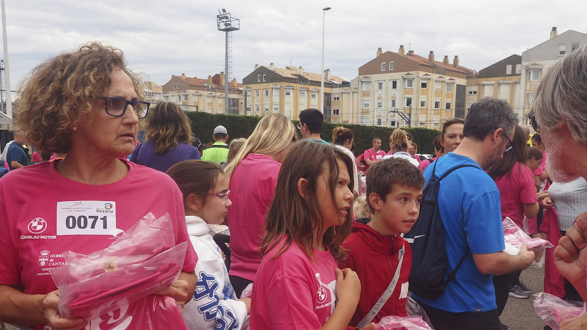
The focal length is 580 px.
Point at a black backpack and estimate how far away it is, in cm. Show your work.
Position in the image: (430, 243)
Endpoints: (427, 299), (435, 163)
Apparent size = √((435 - 427)² + (299 - 163)²) = 136 px
Physical size ≈ 45.0 cm
Distance from the camera = focal length × physical size / apparent size = 580 × 45.0 / 136 = 191.9 cm
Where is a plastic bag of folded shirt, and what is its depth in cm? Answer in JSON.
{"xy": [124, 302], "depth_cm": 110.2}
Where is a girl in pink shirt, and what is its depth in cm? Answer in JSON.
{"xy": [299, 300], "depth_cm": 117.6}
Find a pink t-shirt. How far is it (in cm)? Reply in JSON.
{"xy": [43, 248], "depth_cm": 115.0}
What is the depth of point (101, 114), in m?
1.215
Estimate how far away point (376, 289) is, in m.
1.649
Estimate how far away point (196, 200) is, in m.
1.773
